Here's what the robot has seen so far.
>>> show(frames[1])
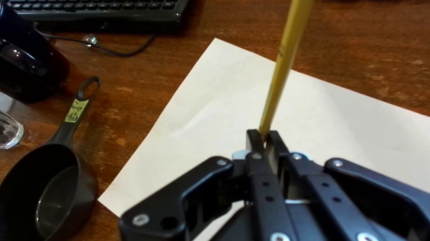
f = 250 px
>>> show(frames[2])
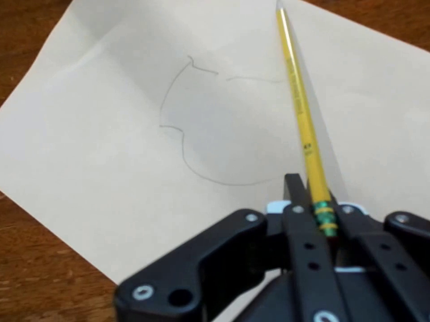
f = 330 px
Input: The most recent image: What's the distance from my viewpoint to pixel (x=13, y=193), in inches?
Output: 9.2 inches
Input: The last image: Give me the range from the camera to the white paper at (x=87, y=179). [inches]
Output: 8.8 inches
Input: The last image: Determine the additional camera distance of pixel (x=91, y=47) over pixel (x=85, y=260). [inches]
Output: 1.5 inches
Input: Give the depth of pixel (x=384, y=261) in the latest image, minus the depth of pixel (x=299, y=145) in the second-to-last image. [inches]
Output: -5.7 inches
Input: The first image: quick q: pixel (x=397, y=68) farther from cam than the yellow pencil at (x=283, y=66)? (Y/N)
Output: Y
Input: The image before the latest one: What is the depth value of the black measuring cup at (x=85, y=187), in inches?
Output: 8.7 inches
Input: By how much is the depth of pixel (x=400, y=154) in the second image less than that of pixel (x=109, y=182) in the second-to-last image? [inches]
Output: 2.7 inches
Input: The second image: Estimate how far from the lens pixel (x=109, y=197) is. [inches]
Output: 8.5 inches
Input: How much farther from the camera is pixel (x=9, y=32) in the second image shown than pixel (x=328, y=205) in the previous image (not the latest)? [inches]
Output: 7.2 inches
